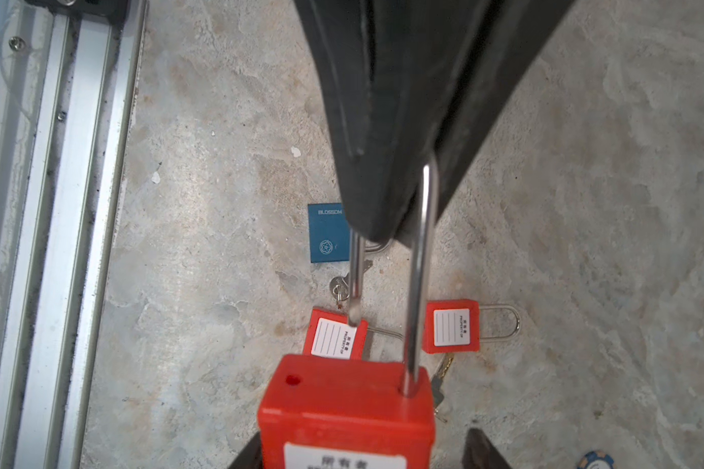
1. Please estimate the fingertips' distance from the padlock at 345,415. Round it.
Distance from the claw tips to the padlock at 345,415 is estimated at 0.03 meters.
